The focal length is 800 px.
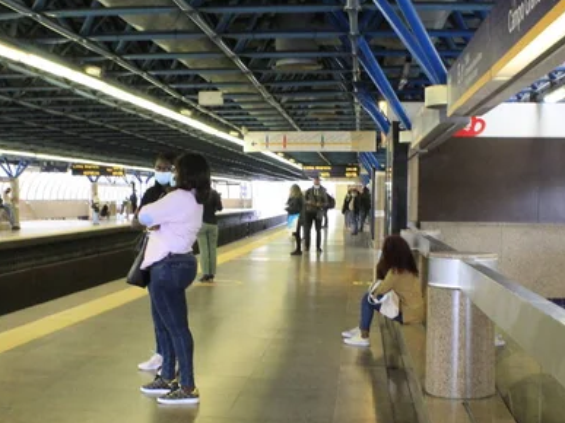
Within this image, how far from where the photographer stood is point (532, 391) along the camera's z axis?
3.43 metres

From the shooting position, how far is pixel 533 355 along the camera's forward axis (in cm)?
304

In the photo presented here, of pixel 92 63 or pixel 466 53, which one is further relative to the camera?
pixel 92 63

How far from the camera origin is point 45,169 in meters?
61.5

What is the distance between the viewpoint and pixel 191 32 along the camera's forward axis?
12615mm

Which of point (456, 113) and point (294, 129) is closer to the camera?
point (456, 113)

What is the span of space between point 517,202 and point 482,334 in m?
10.3

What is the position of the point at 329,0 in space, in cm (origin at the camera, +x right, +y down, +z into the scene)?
(62, -283, 1098)

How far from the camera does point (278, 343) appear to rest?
306 inches

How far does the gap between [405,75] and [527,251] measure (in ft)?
15.6

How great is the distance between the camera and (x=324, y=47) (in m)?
15.6

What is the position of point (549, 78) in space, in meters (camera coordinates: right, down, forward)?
(5.93, -2.96, 18.29)

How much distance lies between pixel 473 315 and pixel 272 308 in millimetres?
5352

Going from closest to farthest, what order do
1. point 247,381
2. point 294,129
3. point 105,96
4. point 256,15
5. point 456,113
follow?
point 247,381, point 456,113, point 256,15, point 105,96, point 294,129

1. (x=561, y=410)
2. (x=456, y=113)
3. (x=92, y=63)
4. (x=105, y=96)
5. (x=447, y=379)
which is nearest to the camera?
(x=561, y=410)

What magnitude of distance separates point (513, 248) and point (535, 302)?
11712 mm

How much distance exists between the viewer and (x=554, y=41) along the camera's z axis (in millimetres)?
4117

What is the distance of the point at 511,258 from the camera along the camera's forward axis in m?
14.3

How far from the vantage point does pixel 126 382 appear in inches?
237

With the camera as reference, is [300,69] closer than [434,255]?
No

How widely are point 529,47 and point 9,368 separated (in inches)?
182

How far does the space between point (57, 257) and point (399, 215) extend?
694cm

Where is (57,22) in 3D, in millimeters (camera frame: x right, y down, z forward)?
(-3352, -2816, 11958)
